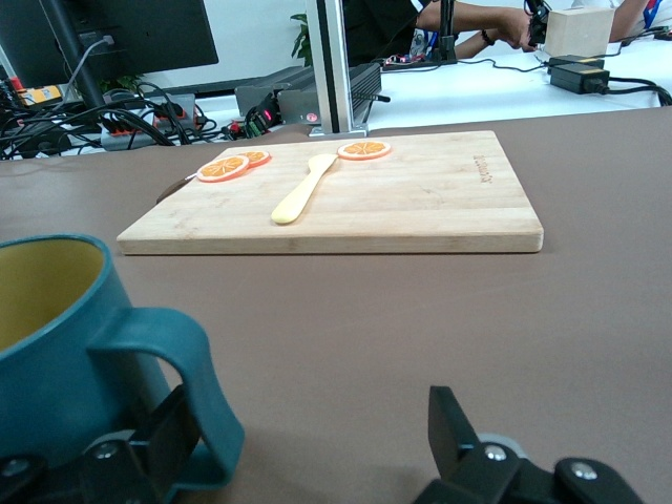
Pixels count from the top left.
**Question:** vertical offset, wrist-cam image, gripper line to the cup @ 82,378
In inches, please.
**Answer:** Up: 1.3 inches.

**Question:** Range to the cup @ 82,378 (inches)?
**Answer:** 4.4 inches.

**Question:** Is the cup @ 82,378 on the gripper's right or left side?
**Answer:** Left.

